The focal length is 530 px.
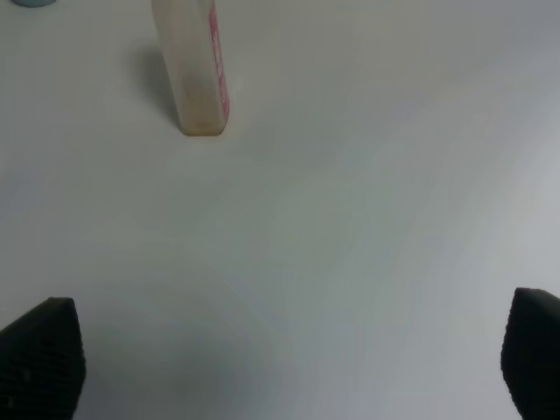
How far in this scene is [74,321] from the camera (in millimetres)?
117

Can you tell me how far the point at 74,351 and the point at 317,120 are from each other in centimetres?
35.5

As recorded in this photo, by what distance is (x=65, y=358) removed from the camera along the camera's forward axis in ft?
0.36

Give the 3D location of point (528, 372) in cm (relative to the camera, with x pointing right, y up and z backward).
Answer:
(5.1, -3.4, -11.3)

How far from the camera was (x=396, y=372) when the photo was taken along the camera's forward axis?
0.33 m

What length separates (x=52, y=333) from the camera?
105mm

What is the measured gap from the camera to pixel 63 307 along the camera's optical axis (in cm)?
11.0

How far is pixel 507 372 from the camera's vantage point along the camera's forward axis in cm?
12.2

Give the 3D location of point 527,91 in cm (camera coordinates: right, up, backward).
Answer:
(21.4, 10.4, -47.0)

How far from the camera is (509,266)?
0.37 m

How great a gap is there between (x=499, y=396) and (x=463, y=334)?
4.1 cm

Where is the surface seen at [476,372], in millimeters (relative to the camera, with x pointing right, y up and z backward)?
(118, -99, -328)

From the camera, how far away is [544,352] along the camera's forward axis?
0.349ft

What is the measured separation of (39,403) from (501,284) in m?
0.33

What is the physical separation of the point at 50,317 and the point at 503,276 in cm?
32.8

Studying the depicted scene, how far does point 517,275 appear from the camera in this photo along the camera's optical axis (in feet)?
1.21

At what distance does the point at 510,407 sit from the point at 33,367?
295 millimetres
